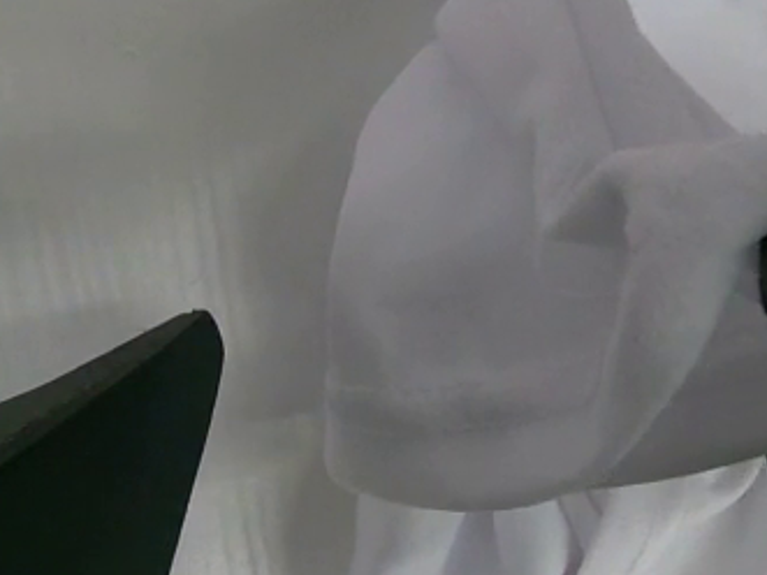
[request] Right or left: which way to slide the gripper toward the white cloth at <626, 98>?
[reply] Hmm, right.
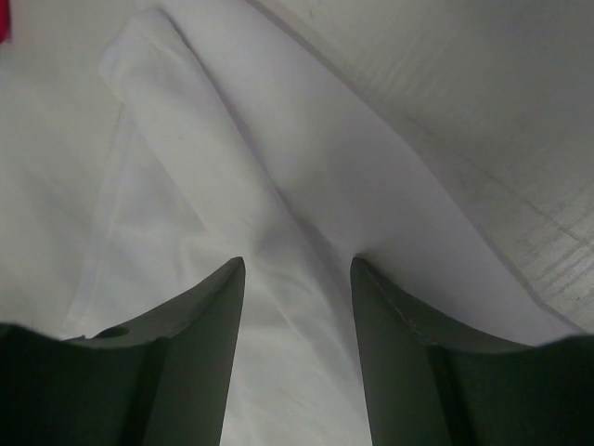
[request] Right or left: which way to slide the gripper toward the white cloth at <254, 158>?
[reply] Hmm, left.
